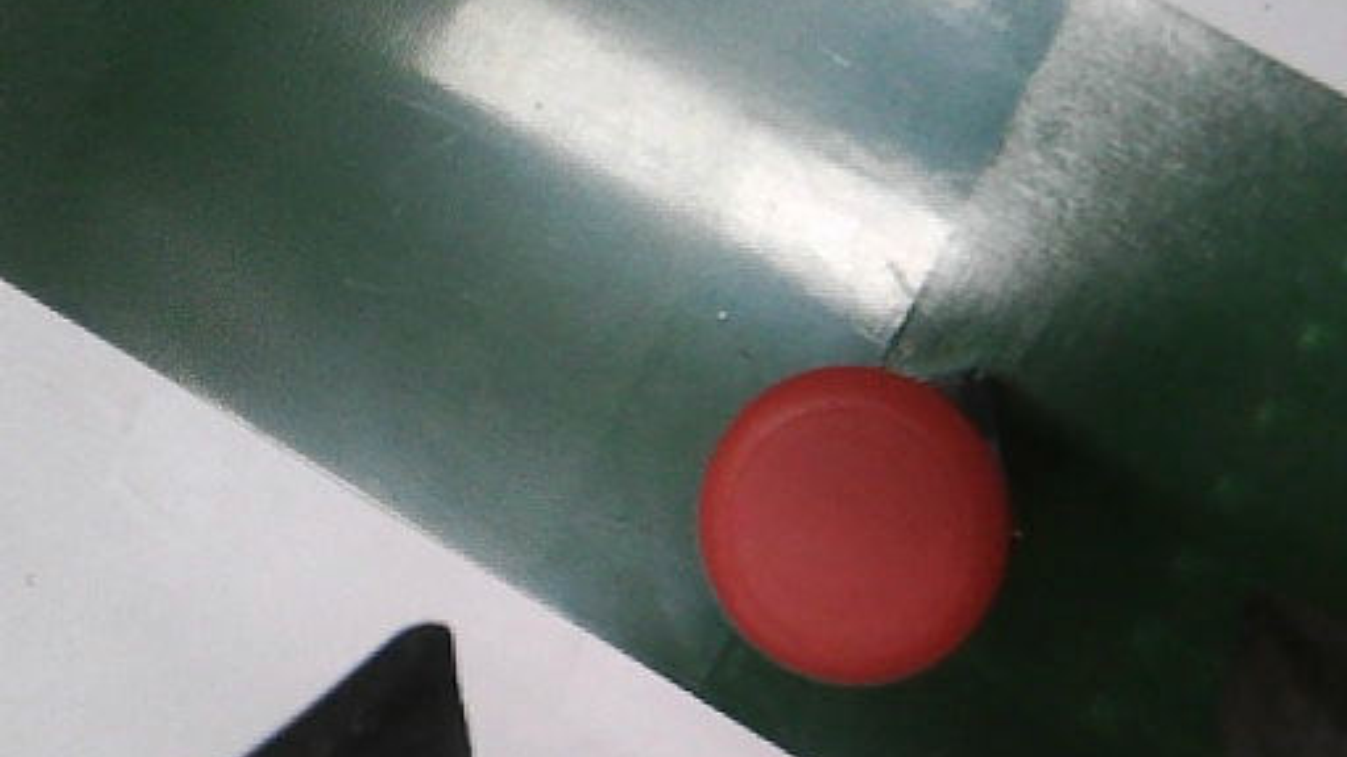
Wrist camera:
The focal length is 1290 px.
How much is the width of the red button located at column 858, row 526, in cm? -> Something like 2.9 centimeters.
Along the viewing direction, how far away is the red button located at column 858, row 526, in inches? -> Depth: 4.7 inches.
